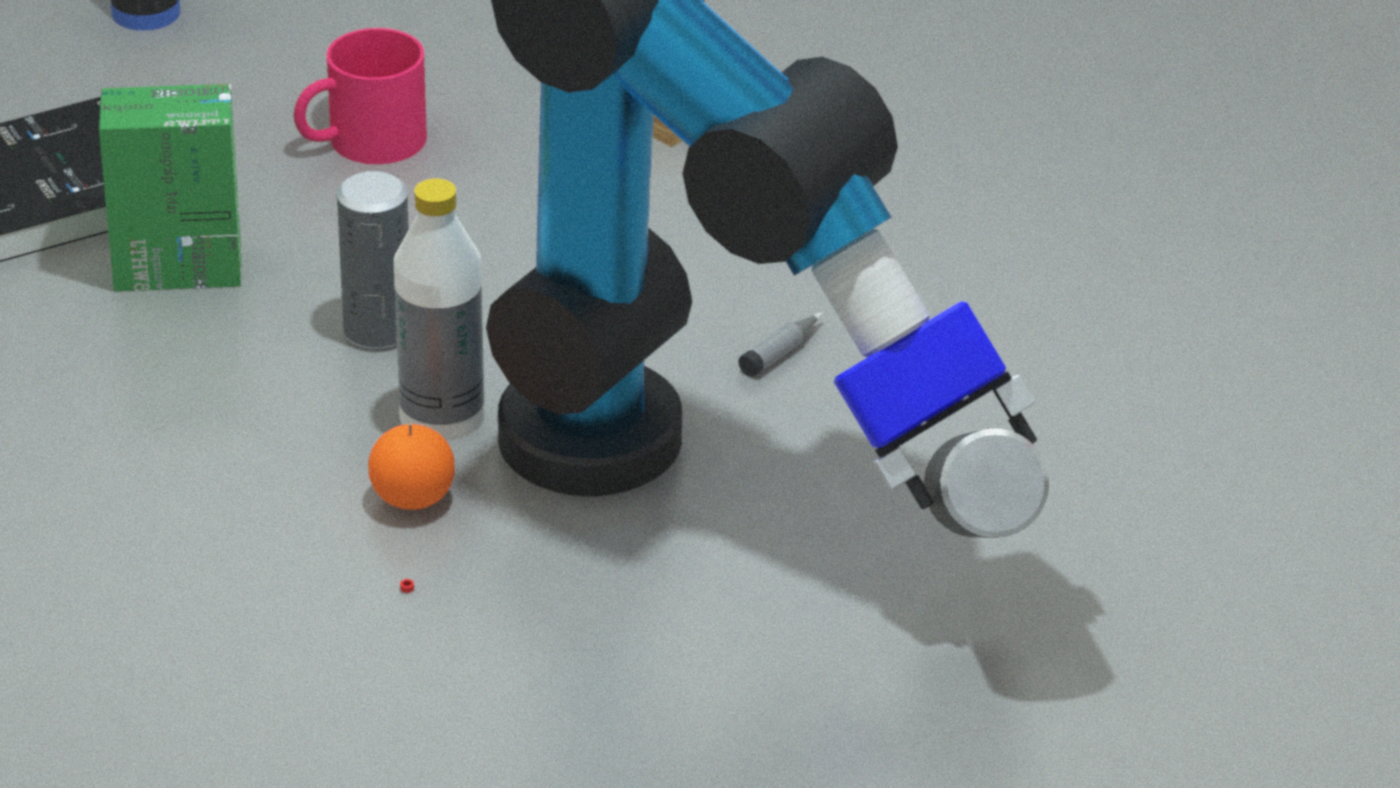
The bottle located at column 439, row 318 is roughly 0.06 m across.
